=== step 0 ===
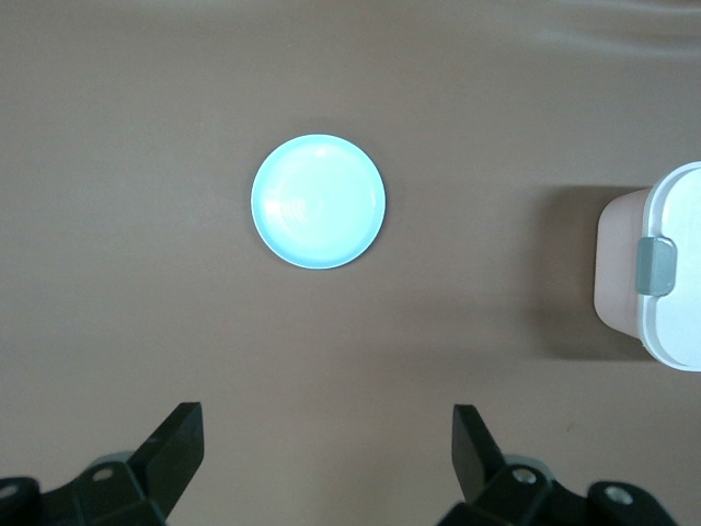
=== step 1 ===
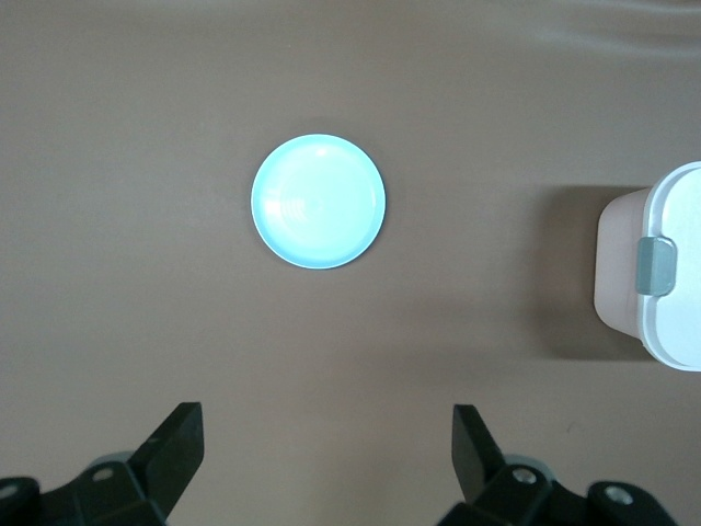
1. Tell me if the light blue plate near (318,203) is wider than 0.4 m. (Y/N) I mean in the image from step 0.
N
